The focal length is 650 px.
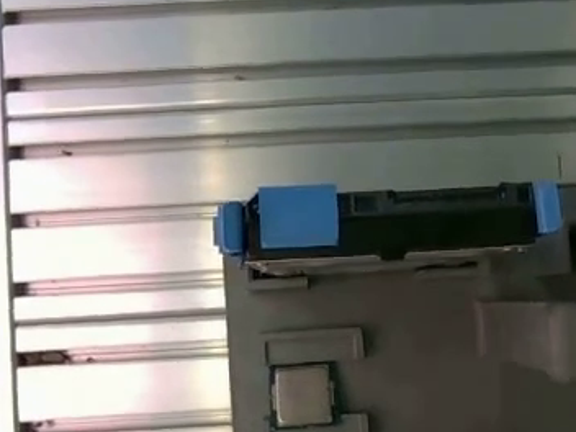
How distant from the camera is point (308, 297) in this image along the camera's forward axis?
0.36 m

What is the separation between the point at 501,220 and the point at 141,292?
0.23m

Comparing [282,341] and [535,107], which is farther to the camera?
[535,107]

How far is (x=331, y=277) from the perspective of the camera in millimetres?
364

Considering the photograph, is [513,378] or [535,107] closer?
[513,378]

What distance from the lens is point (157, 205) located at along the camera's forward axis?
0.38m

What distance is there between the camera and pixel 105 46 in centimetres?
39.7

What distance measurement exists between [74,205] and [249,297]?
0.382 feet

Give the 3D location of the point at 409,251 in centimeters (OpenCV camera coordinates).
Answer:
(4.2, 1.2, 22.0)

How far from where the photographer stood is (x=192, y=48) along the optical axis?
0.40 m

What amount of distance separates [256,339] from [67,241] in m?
0.12

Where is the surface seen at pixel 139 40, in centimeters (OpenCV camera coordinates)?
(-8.6, -10.3, 39.7)

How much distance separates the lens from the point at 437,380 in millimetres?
356

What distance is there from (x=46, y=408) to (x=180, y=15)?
242mm

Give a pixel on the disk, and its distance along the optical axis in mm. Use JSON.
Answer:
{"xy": [383, 223], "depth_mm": 220}

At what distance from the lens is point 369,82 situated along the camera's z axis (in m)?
0.39

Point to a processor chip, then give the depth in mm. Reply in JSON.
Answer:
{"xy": [303, 391], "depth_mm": 350}

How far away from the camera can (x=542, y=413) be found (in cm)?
35.2

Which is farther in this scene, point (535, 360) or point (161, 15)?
point (161, 15)
